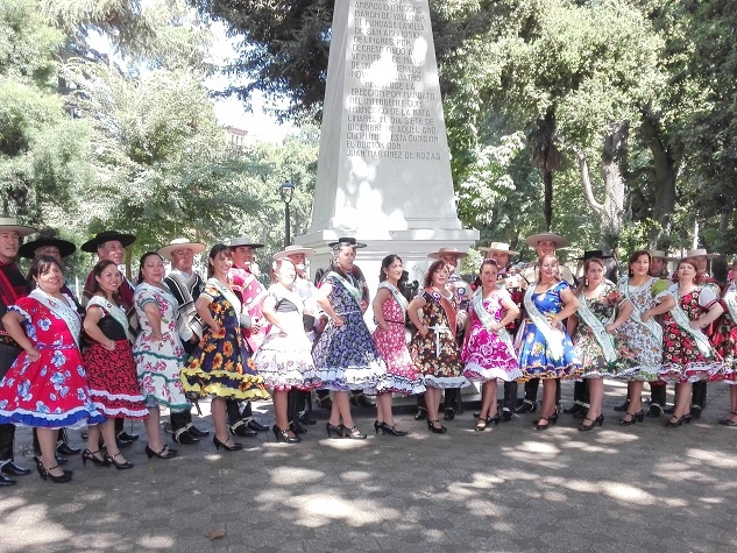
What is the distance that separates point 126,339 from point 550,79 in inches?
780

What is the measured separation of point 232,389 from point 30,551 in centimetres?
233

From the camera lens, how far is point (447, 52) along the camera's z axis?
1619 centimetres

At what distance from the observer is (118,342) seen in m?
6.02

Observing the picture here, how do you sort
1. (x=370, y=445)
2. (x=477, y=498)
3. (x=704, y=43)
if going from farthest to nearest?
1. (x=704, y=43)
2. (x=370, y=445)
3. (x=477, y=498)

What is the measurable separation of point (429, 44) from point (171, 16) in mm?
21861

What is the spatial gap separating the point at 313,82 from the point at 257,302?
419 inches

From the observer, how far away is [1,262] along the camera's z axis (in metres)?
5.87

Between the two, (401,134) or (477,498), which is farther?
(401,134)

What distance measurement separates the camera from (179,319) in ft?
21.5

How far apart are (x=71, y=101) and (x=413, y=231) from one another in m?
16.4

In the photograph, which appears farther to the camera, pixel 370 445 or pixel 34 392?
pixel 370 445

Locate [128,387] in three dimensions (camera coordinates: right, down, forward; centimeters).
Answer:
(-196, 91, 602)

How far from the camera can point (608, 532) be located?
4476 mm

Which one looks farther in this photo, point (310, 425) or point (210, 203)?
point (210, 203)

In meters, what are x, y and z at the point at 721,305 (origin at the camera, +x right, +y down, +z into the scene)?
(3.47, 0.29, 7.18)

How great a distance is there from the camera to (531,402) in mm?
8336

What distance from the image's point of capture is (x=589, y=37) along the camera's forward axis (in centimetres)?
2177

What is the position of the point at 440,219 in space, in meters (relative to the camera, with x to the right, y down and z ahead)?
(0.89, -0.70, 8.99)

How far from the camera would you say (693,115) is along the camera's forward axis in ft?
52.3

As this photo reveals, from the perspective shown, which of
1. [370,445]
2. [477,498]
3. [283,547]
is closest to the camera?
[283,547]

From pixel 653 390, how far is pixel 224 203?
15.0 m

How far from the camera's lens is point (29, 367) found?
549 cm
